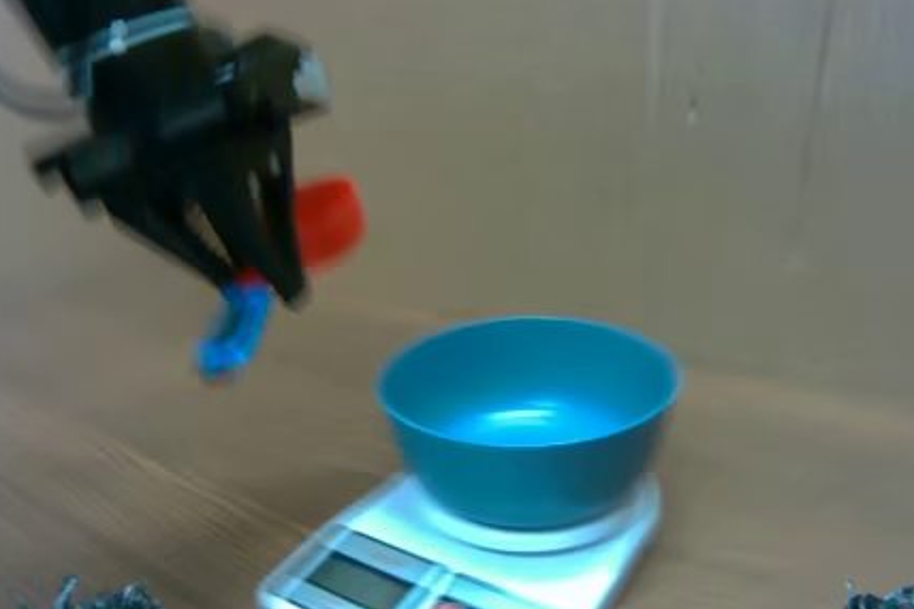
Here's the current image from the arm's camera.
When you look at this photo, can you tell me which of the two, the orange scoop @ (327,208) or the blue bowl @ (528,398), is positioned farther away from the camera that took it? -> blue bowl
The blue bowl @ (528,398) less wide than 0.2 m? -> Yes.
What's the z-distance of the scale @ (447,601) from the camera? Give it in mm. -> 343
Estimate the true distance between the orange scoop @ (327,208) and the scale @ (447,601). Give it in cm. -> 20.8
